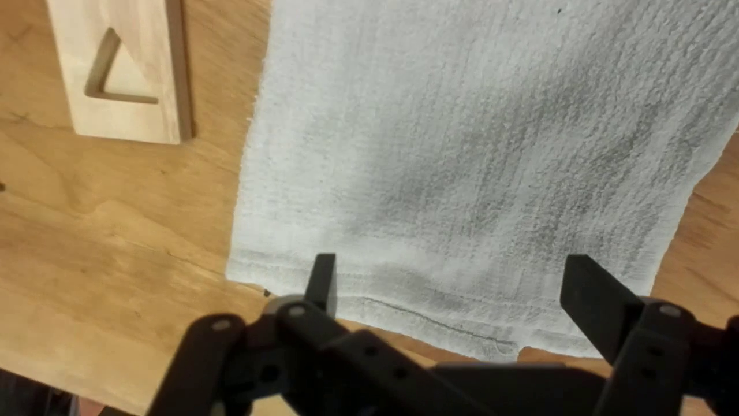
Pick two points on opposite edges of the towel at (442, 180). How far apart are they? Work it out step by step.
True size ≈ 22.1 cm
Opposite edges: (239, 180), (699, 180)
Size in pixels = 699 − 239 = 460 px
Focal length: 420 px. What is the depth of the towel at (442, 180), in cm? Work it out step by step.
Depth = focal length × true size ÷ size in pixels = 420 × 22.1 ÷ 460 = 20.2 cm
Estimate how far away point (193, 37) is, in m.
0.199
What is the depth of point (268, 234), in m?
0.232
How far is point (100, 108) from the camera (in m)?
0.207
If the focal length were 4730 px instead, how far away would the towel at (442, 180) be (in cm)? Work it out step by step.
Depth = focal length × true size ÷ size in pixels = 4730 × 22.1 ÷ 460 = 227.2 cm
